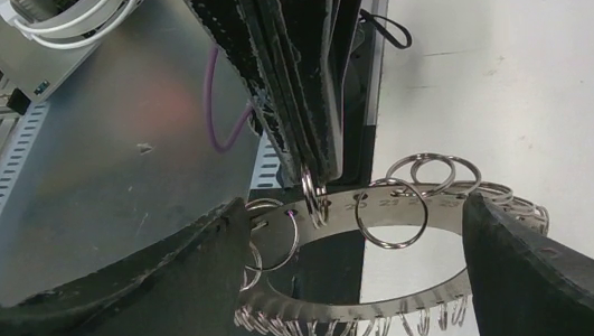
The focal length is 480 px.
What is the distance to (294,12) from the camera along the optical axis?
109 mm

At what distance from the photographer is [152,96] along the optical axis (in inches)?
24.97

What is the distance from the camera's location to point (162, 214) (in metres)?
0.54

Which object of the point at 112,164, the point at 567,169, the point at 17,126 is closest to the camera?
the point at 567,169

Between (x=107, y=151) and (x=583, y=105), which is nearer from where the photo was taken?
(x=583, y=105)

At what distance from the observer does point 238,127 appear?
1.811ft

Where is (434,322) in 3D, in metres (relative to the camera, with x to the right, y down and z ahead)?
(0.111, 0.124, 0.381)

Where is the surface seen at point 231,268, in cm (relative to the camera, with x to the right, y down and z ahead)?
(-1.6, 2.6, 12.8)

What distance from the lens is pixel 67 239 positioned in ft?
1.90

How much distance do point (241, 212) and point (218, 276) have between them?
25mm

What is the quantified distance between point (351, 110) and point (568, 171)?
217 mm

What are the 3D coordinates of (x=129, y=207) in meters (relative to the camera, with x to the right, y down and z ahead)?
(-0.183, 0.043, 0.564)

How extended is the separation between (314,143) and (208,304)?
5.2cm

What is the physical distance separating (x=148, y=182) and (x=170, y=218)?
6.2 centimetres

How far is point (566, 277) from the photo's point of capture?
79 millimetres

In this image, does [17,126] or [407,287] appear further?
[17,126]

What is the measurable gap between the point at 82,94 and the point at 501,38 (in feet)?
1.79

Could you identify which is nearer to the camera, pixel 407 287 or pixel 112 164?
pixel 407 287

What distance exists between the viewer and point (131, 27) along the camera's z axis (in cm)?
71.9

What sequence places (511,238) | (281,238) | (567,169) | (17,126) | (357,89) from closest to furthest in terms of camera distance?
(511,238)
(281,238)
(567,169)
(357,89)
(17,126)

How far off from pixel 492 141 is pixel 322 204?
1.067ft

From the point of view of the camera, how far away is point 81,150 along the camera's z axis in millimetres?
639

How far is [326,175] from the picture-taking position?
0.15m
